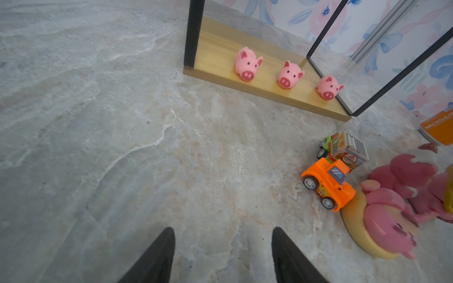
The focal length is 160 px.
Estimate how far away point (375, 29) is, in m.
0.617
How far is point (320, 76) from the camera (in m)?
0.348
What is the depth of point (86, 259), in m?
0.083
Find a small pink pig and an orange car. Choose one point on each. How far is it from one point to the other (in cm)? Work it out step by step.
Small pink pig: at (247, 63), depth ≈ 20.9 cm
Orange car: at (323, 178), depth ≈ 15.2 cm
Difference across the image ≈ 14.5 cm
Depth difference = 20.9 - 15.2 = 5.7 cm
Distance = √(difference across the image² + depth difference²) = √(14.5² + 5.7²) = 15.6 cm
